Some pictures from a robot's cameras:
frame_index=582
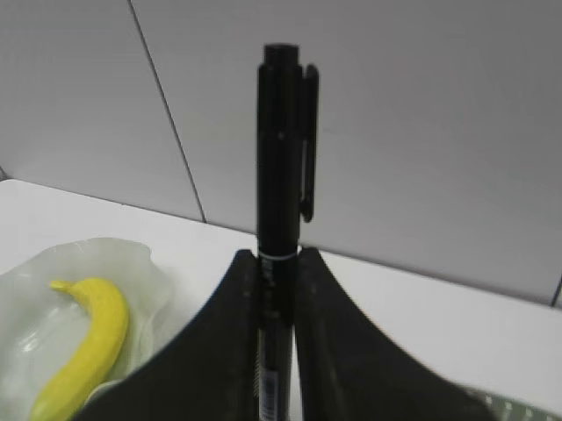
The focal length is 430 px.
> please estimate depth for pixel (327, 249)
46.3 centimeters
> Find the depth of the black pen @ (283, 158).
9.4 centimeters
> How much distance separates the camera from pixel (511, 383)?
34.1 centimeters
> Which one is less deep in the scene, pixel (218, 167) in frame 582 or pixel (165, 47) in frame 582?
pixel (165, 47) in frame 582
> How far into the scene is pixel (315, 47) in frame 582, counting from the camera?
31.6 centimeters
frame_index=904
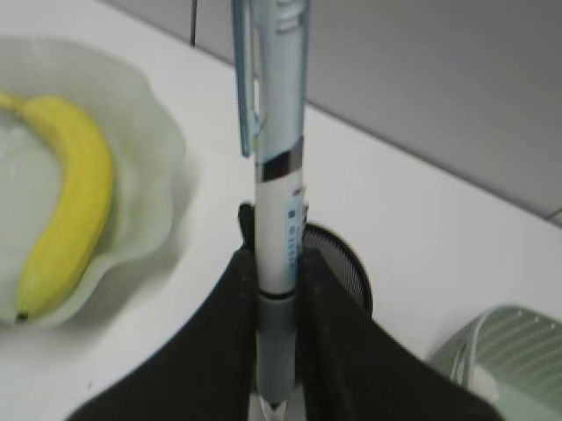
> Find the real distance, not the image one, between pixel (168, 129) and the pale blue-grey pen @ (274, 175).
24.1 centimeters
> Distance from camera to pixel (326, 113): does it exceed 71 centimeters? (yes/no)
no
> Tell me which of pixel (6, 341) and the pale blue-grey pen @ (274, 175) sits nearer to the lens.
the pale blue-grey pen @ (274, 175)
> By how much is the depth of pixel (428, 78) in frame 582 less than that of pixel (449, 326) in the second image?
4.5 centimeters
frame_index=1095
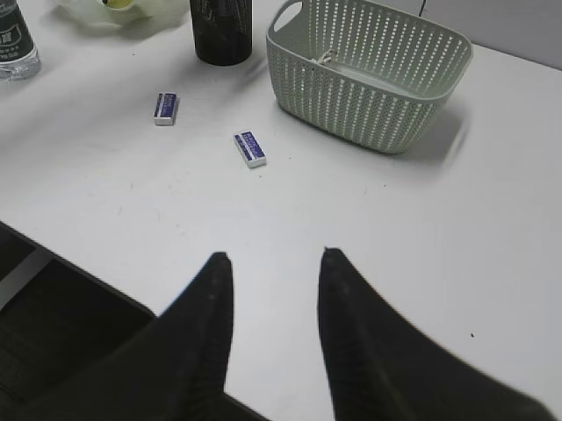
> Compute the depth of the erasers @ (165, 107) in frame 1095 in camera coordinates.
48.7 centimeters
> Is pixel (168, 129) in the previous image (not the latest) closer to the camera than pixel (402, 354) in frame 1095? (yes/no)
no
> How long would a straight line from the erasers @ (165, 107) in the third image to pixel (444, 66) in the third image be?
32.1 centimeters
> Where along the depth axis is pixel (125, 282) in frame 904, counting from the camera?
30.3 centimeters
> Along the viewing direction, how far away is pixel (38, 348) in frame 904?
27.3 centimeters
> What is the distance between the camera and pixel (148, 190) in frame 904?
30.0 centimeters
